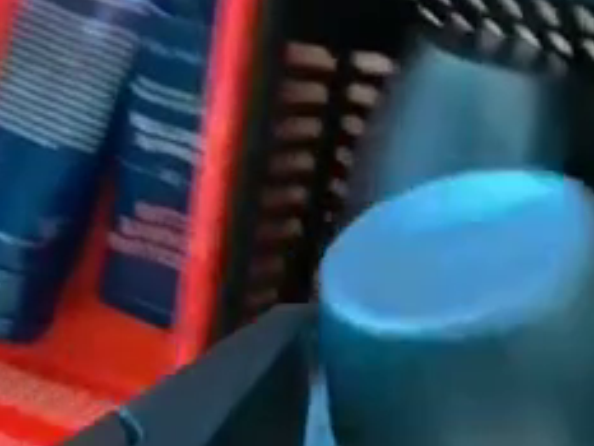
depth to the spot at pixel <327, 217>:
18.1 centimetres
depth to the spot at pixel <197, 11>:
18.4 centimetres
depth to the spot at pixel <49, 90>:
20.5 centimetres
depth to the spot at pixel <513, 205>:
9.4 centimetres
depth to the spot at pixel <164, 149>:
19.5 centimetres
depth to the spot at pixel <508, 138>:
15.4 centimetres
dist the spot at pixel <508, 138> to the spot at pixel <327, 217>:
4.5 centimetres
